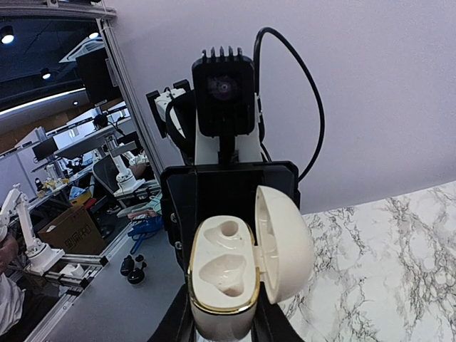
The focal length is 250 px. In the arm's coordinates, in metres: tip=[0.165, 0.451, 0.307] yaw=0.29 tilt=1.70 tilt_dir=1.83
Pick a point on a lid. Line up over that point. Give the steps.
Lid: pixel (283, 238)
Spot straight below the gripper: (224, 293)
Gap right in the picture ≈ 0.028 m
Gap up in the picture ≈ -0.010 m (measured in the arm's xy plane; from this camera angle, the point appears above the landing spot)
Picture right, in the arm's axes = (cos(yaw), sin(yaw)) = (cos(0.29), sin(0.29)) = (0.958, 0.286)
Picture up, in the arm's axes = (-sin(yaw), cos(yaw)) = (-0.286, 0.958)
Move = gap right × picture right + gap up × picture up = 0.028 × (0.958, 0.286) + (-0.010) × (-0.286, 0.958) = (0.030, -0.002) m
New position = tip + move = (0.165, 0.451) + (0.030, -0.002) = (0.195, 0.449) m
Length of the move = √(0.030² + (-0.002)²) = 0.030 m
Lined up already (within 0.02 m)? 0.030 ≥ 0.02, so no
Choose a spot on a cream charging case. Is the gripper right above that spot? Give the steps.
Cream charging case: pixel (229, 267)
Spot straight below the gripper: (224, 293)
Gap right in the picture ≈ 0.009 m
Gap up in the picture ≈ -0.010 m (measured in the arm's xy plane; from this camera angle, the point appears above the landing spot)
Picture right, in the arm's axes = (cos(yaw), sin(yaw)) = (cos(0.29), sin(0.29)) = (0.958, 0.286)
Picture up, in the arm's axes = (-sin(yaw), cos(yaw)) = (-0.286, 0.958)
Move = gap right × picture right + gap up × picture up = 0.009 × (0.958, 0.286) + (-0.010) × (-0.286, 0.958) = (0.011, -0.007) m
New position = tip + move = (0.165, 0.451) + (0.011, -0.007) = (0.176, 0.444) m
Length of the move = √(0.011² + (-0.007)²) = 0.013 m
Lined up (within 0.02 m)? 0.013 < 0.02, so yes
